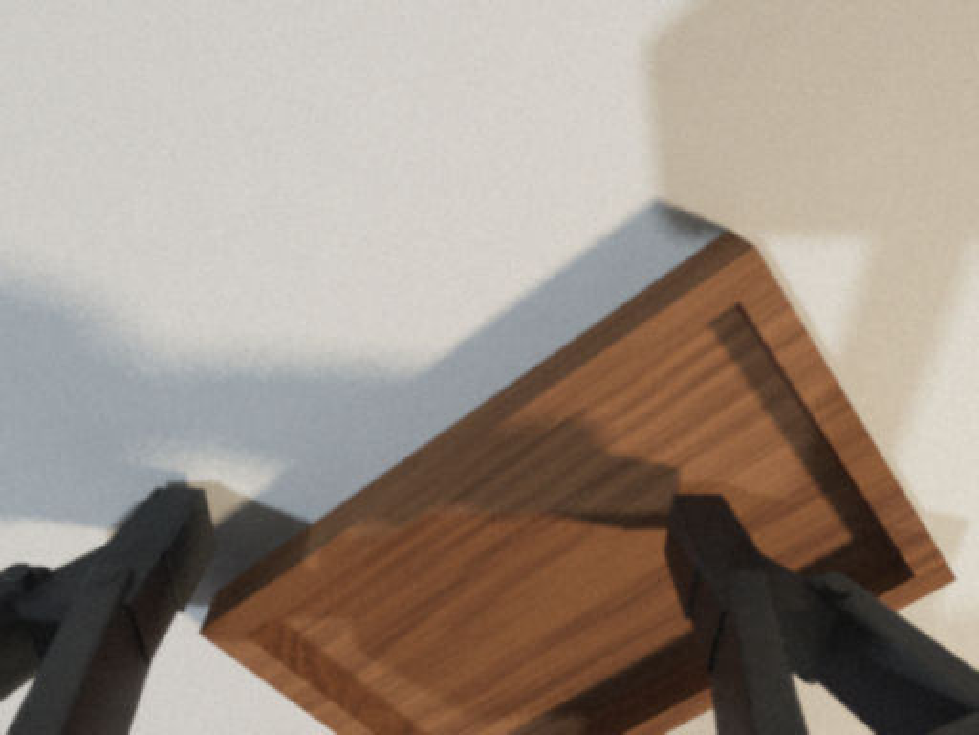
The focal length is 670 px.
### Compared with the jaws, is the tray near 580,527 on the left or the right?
Right.

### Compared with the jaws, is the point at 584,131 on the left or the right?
Right.

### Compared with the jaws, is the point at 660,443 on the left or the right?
Right.

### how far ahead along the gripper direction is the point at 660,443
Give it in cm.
Approximately 0.6 cm.

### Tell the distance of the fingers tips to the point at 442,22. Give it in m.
Approximately 0.094 m.

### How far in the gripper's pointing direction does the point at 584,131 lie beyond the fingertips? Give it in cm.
Approximately 1.1 cm.

